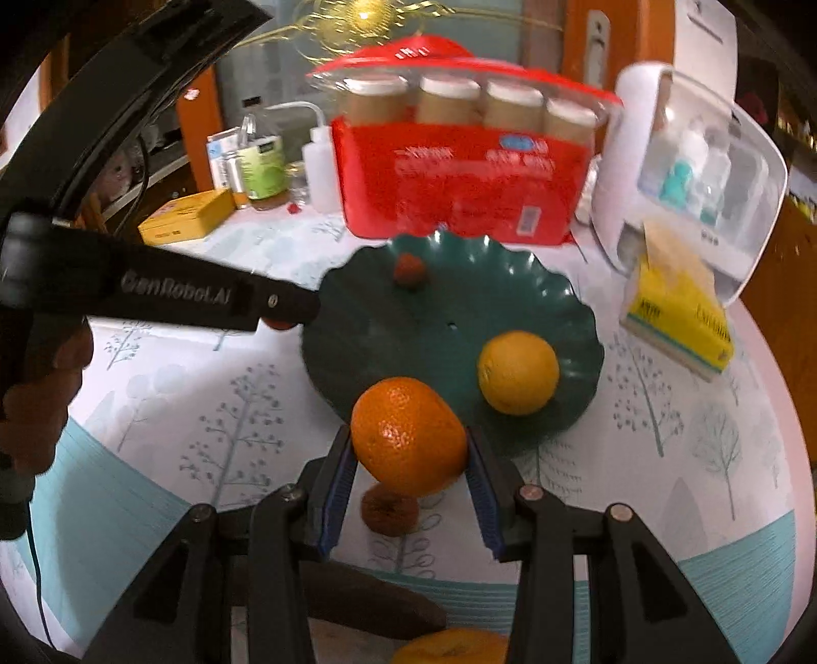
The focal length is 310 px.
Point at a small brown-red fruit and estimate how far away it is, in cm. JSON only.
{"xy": [408, 269], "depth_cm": 27.1}
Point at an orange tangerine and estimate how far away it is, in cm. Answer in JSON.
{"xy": [408, 436], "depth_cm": 9.2}
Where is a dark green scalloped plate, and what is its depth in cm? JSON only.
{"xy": [388, 332], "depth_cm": 25.1}
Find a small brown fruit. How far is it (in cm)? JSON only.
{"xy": [389, 513], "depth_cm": 14.4}
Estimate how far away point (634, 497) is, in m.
0.159
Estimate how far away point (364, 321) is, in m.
0.258
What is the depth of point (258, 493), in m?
0.170
